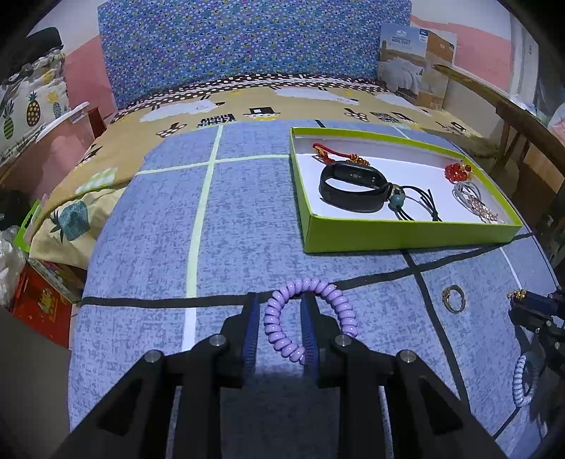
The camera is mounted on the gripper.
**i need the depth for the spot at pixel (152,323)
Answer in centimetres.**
11.1 cm

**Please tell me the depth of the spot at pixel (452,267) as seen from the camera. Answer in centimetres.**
13.6 cm

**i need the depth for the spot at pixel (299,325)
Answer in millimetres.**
116 mm

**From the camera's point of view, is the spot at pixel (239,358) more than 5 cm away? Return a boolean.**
True

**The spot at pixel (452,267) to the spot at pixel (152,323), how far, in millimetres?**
224 mm

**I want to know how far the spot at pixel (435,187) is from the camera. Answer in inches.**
8.2 in

